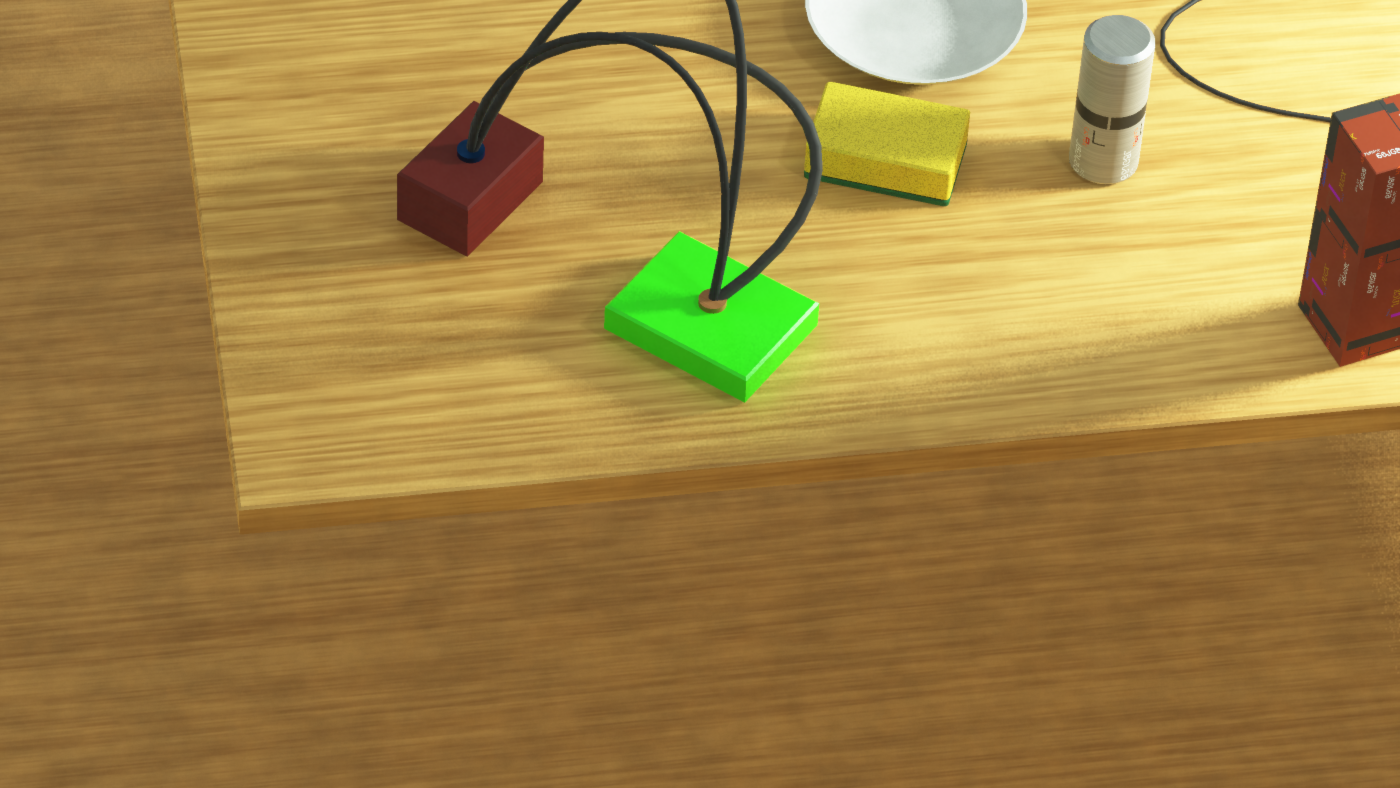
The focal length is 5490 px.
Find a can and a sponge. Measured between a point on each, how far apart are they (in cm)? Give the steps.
Can: at (1111, 99), depth ≈ 409.0 cm
Sponge: at (889, 143), depth ≈ 412.9 cm
Gap across the image ≈ 16.7 cm
Depth gap = 412.9 - 409.0 = 3.9 cm
Straight-line distance = √(gap across the image² + depth gap²) = √(16.7² + 3.9²) = 17.1 cm
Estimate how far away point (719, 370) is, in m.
3.986
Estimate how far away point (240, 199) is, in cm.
411.3
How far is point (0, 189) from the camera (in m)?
5.043
